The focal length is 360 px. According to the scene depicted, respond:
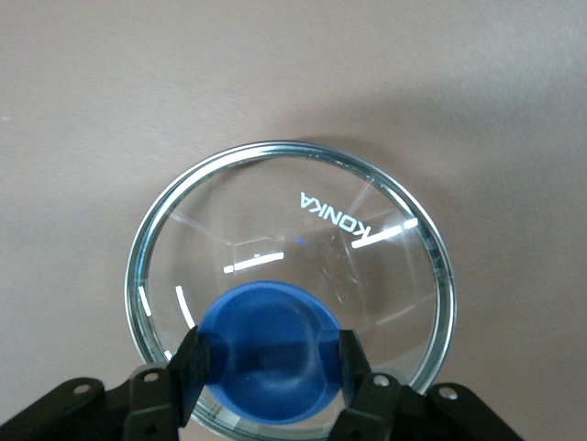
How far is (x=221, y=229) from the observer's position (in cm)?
21.2

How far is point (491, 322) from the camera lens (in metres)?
0.234

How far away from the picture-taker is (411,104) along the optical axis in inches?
8.02

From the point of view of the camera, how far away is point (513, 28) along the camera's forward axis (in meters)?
0.193

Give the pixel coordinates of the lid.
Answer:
[293,286]

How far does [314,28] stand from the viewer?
19.6cm

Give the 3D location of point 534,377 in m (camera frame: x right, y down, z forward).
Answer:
(0.164, 0.105, 0.242)

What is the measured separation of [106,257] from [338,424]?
0.199 metres

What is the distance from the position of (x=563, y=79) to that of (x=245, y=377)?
22.9 centimetres

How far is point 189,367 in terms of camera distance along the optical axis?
0.420ft

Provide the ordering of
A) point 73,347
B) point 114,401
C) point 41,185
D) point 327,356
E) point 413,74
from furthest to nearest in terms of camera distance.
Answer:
1. point 73,347
2. point 41,185
3. point 413,74
4. point 327,356
5. point 114,401

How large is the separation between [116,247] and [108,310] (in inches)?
1.83

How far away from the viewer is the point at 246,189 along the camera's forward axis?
8.06 inches

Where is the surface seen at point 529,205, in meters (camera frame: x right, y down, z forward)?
(0.142, -0.012, 0.215)

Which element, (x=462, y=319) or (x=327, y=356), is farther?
(x=462, y=319)

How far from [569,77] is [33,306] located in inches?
14.31

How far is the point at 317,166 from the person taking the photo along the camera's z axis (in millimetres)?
199

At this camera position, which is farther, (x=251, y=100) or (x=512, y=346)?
(x=512, y=346)
